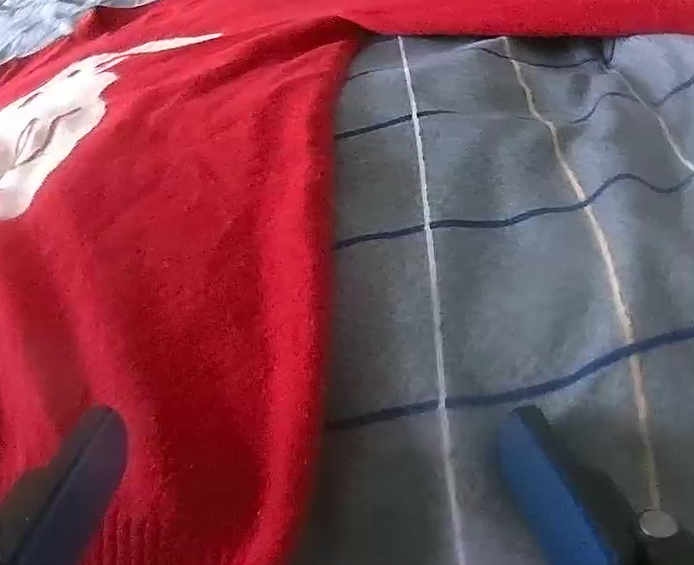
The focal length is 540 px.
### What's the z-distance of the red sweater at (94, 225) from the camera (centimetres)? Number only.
17.2

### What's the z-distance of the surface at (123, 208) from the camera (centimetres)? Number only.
17.5

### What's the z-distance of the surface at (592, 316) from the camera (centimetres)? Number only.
12.3

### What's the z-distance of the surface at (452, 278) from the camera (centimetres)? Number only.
14.1

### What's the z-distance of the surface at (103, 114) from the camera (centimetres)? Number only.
24.2

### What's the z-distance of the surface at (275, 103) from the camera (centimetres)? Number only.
19.9

